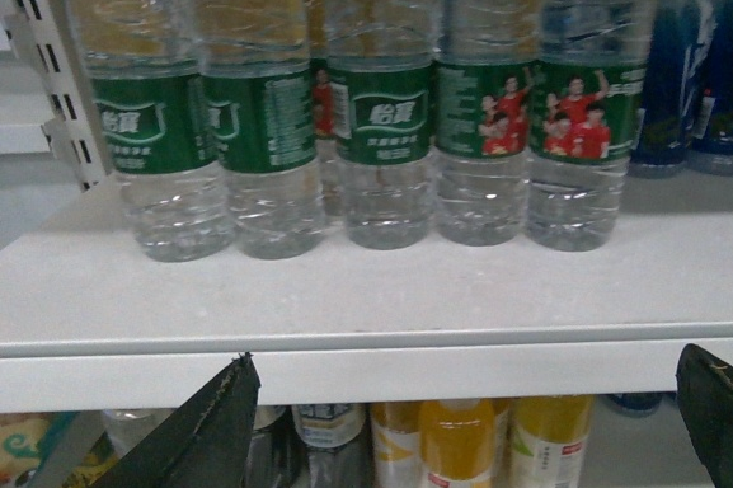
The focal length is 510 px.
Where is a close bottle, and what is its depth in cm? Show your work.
Position in the image: (125, 10)
Edge pixels: (99, 110), (200, 88)
Size in the image = sqrt((200 - 99)**2 + (110 - 88)**2) = 103 px
Actual size ~ 5.7 cm
Depth = focal length * actual size / size in the image = 510 * 5.7 / 103 = 28.2 cm
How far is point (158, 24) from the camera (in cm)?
26.8
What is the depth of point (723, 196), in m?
0.414
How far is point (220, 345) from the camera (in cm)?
26.1
